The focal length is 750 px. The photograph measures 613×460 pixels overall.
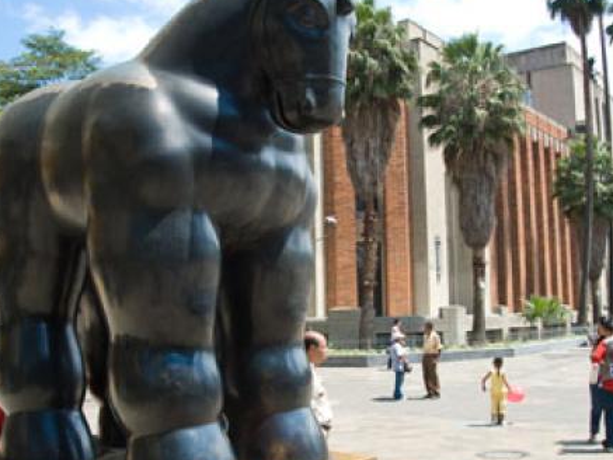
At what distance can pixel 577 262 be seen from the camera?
5442 cm

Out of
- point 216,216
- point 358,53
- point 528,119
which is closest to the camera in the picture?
point 216,216

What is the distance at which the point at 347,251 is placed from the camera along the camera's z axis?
33465 mm

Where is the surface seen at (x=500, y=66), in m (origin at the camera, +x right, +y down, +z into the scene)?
(7.32, -6.19, 28.60)

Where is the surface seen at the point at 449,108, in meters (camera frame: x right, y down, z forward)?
(5.43, -4.62, 28.68)

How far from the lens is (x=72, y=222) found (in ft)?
9.30

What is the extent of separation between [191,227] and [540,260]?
47216mm

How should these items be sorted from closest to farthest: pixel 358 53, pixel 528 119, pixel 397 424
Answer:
1. pixel 397 424
2. pixel 358 53
3. pixel 528 119

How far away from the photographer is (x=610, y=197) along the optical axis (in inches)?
1582

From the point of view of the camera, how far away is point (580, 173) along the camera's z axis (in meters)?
40.1

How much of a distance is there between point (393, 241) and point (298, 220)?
31.6m

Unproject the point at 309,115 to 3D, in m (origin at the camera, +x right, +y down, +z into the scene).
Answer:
(0.01, -0.39, 2.58)

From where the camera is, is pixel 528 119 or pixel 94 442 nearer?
pixel 94 442

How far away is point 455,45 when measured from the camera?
28.8m

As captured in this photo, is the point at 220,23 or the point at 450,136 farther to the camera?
the point at 450,136

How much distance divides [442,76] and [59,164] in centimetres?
2729

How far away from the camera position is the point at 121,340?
247 cm

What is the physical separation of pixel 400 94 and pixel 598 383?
17.3 meters

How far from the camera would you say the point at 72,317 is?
3.05 meters

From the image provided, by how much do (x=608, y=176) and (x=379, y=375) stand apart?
25.6 meters

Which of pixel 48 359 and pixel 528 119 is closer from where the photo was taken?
pixel 48 359

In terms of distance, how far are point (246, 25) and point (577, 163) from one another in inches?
1596

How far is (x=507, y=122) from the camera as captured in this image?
27794mm
